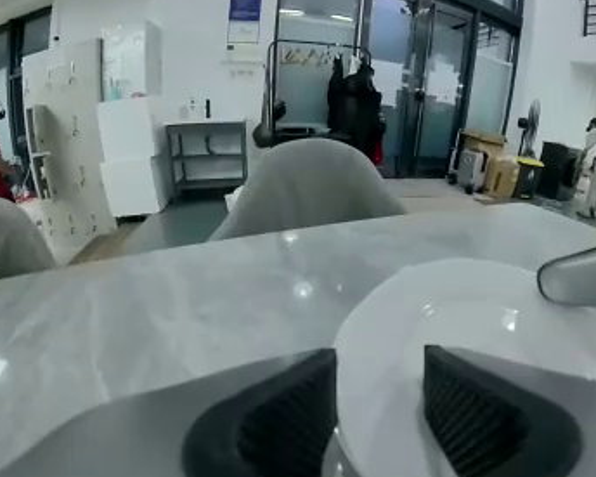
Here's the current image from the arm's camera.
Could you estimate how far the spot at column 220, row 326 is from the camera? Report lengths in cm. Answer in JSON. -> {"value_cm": 16.6}
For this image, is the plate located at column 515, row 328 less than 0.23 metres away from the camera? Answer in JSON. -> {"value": true}
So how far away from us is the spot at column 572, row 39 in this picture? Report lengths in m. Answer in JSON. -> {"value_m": 2.008}
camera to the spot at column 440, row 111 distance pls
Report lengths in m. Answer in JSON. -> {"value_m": 2.913}
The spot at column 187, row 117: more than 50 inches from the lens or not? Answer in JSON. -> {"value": true}
